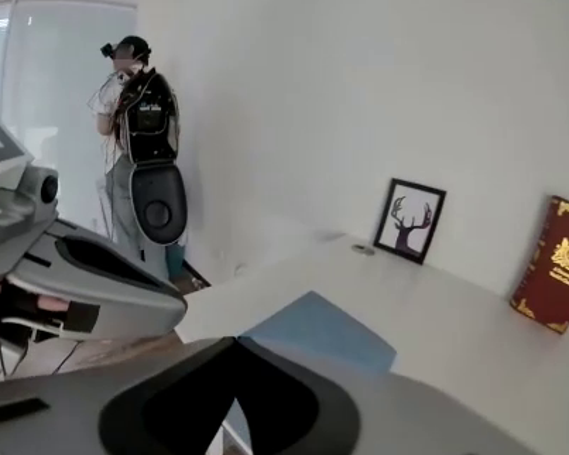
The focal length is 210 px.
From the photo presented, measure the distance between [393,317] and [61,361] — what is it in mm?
1384

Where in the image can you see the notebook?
(324, 332)

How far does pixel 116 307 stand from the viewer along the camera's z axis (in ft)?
0.291

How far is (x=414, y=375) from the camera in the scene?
21.9cm

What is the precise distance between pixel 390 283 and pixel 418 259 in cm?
18.5

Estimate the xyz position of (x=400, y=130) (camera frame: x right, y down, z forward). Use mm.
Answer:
(327, -264, 549)

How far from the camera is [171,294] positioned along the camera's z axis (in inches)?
4.85

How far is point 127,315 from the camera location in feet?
0.312

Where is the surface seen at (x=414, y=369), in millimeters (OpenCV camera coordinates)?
(173, 175, 229)

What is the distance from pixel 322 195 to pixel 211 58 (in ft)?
3.393

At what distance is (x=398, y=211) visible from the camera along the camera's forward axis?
584 millimetres

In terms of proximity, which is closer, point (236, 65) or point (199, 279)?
point (236, 65)

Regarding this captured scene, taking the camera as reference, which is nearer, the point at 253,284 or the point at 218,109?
the point at 253,284

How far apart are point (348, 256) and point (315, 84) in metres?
0.580

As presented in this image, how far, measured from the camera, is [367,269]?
48.6cm

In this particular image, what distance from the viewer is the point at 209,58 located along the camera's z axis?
3.270ft

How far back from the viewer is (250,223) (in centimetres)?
100.1

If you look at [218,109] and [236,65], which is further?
[218,109]
